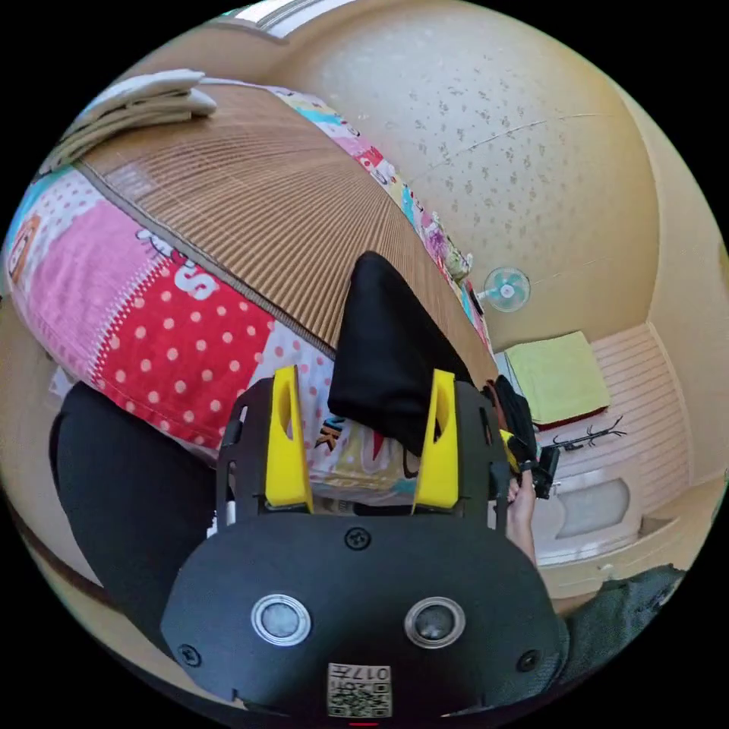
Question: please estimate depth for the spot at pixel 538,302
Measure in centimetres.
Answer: 160.9 centimetres

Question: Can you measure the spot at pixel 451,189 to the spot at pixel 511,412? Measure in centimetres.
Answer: 144.6 centimetres

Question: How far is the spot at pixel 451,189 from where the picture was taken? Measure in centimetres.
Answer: 106.6 centimetres

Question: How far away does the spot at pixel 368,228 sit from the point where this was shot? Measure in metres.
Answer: 0.416 metres

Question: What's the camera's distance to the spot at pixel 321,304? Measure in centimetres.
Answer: 23.5 centimetres

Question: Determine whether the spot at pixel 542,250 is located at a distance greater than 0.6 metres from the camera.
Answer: yep

